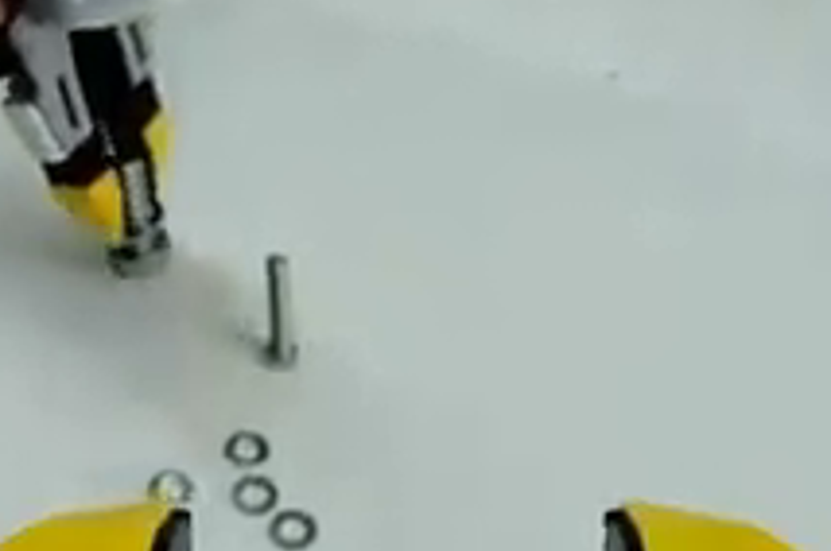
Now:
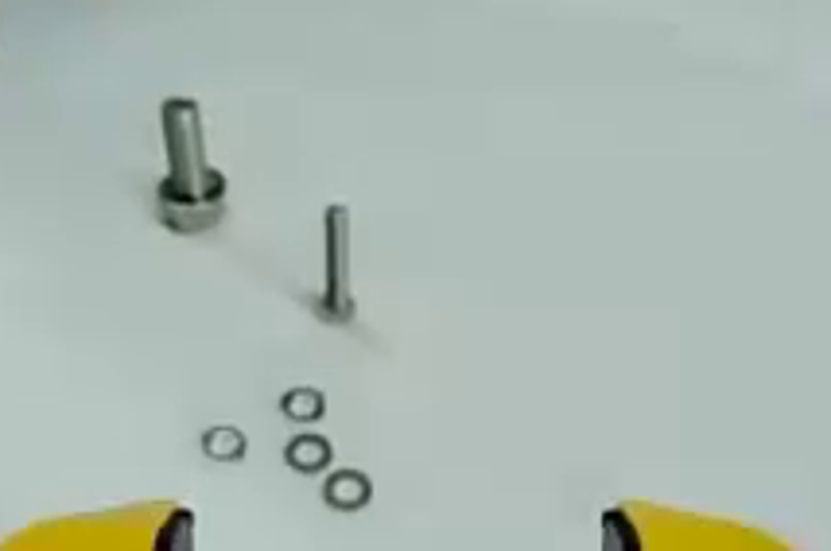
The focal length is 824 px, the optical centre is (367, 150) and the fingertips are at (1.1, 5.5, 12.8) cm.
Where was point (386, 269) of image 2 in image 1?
[334, 314]
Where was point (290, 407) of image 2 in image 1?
[235, 451]
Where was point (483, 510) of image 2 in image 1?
[433, 548]
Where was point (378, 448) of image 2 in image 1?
[325, 490]
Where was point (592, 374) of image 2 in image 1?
[539, 413]
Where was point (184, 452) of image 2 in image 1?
[135, 494]
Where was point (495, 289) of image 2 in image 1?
[439, 333]
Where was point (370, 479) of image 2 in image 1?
[316, 520]
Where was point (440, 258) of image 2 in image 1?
[385, 303]
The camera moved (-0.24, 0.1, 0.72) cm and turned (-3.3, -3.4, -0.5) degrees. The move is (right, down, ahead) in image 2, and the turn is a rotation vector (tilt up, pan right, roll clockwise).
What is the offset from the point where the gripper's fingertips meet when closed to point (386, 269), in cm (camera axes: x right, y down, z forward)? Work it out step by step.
Match in image 1: (334, 314)
Lens distortion: small
Without the rotation = (334, 314) rotated by (3.3, 3.4, 0.5) degrees = (382, 265)
Disparity in x = 382 - 386 = -4 px, too small to triangulate
Depth ~ 38.8 cm
Right of the camera = (x - centre x) * depth / focal length = (386 - 367) * 38.8 / 824 = 0.9 cm
Down from the camera = (y - centre y) * depth / focal length = (269 - 150) * 38.8 / 824 = 5.6 cm
From the fingertips = (right, down, depth) - fingertips = (0.9, 5.6, 38.8) - (1.1, 5.5, 12.8) = (-0.2, 0.1, 26.0) cm
Is that point where the fingertips would close? no
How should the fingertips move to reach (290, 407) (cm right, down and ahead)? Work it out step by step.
Match in image 1: (235, 451)
Lens distortion: too large to triangulate
Depth ~ 32.1 cm
Right of the camera ~ -3.1 cm
Down from the camera ~ 10.4 cm
From the fingertips = (right, down, depth) - fingertips = (-3.1, 10.4, 32.1) - (1.1, 5.5, 12.8) = (-4.2, 4.9, 19.3) cm
Is that point where the fingertips would close? no
